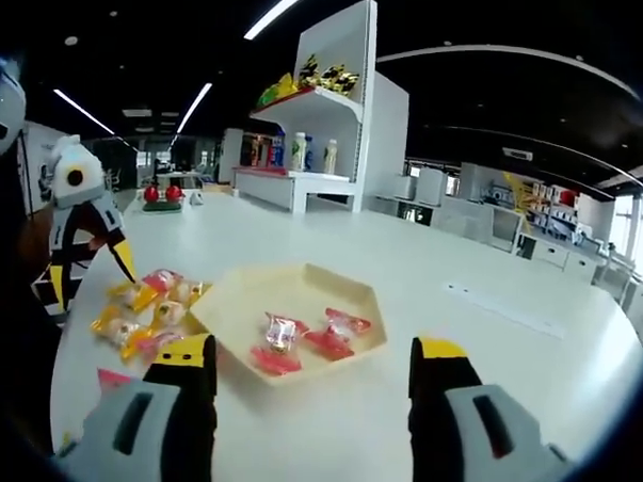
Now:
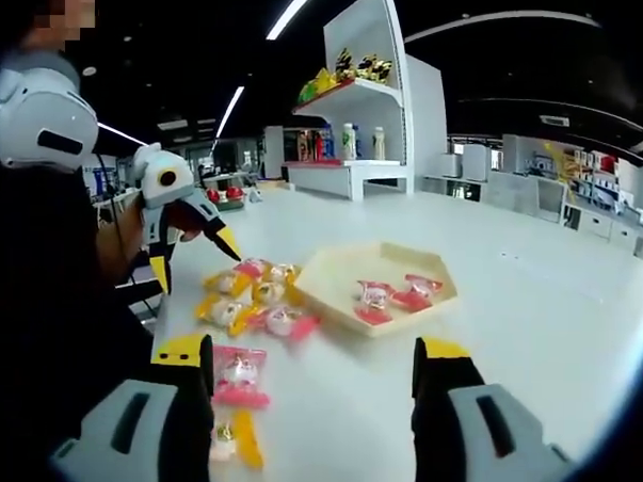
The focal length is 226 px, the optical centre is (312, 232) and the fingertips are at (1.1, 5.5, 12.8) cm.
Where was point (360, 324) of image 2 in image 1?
[254, 372]
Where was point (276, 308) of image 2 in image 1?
[171, 334]
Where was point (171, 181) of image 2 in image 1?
[78, 181]
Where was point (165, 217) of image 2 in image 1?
[71, 220]
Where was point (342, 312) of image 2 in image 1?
[234, 353]
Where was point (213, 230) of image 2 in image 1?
[112, 243]
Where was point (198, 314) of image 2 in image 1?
[97, 327]
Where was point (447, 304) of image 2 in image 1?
[372, 353]
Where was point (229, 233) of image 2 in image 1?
[128, 247]
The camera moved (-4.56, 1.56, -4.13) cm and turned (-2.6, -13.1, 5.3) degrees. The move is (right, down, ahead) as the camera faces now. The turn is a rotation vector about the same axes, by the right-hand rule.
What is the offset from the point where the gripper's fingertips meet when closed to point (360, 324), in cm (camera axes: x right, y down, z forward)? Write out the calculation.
Match in image 1: (254, 372)
Lens distortion: too large to triangulate
Depth ≈ 19.3 cm
Right of the camera ≈ 4.5 cm
Down from the camera ≈ 8.6 cm
Offset = (right, down, depth) - fingertips = (4.5, 8.6, 19.3) - (1.1, 5.5, 12.8) = (3.4, 3.1, 6.5) cm
Between the fingers? no
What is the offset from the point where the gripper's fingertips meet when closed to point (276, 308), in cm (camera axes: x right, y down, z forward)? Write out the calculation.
Match in image 1: (171, 334)
Lens distortion: too large to triangulate
Depth ≈ 23.9 cm
Right of the camera ≈ -4.0 cm
Down from the camera ≈ 8.5 cm
Offset = (right, down, depth) - fingertips = (-4.0, 8.5, 23.9) - (1.1, 5.5, 12.8) = (-5.1, 3.0, 11.1) cm
Between the fingers? no
